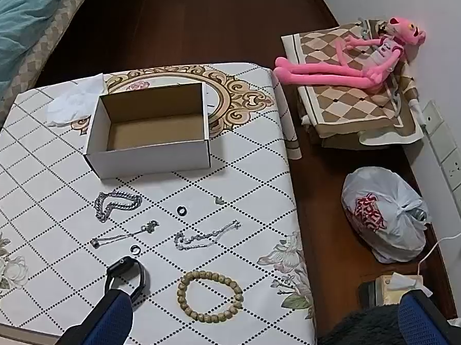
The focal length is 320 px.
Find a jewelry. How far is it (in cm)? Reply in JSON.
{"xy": [188, 277], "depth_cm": 39.5}
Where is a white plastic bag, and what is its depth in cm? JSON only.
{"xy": [386, 212], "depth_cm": 77.2}
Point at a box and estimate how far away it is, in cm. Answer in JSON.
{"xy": [148, 131], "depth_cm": 50.1}
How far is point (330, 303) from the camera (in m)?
0.840
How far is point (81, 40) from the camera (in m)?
1.290
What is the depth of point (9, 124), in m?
0.490
